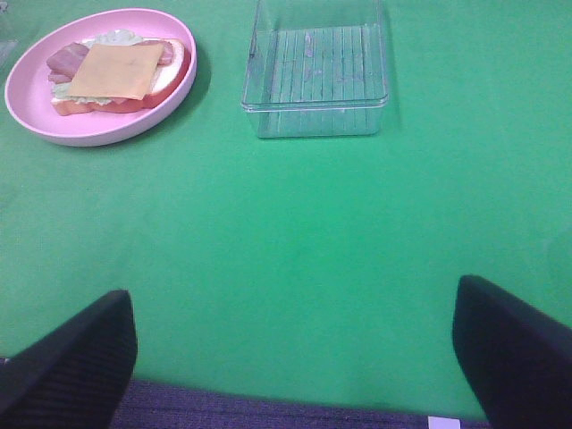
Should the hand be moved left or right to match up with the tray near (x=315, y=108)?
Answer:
Right
